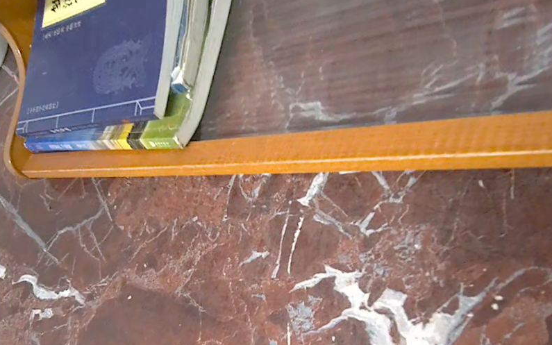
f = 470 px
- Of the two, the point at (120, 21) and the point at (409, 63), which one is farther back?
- The point at (120, 21)
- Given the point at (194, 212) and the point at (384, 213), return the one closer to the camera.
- The point at (384, 213)
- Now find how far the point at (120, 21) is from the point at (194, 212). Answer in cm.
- 13.6 cm
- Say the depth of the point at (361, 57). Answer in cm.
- 28.3 cm
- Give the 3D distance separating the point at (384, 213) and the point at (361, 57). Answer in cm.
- 8.8 cm
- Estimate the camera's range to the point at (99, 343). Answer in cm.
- 33.9 cm
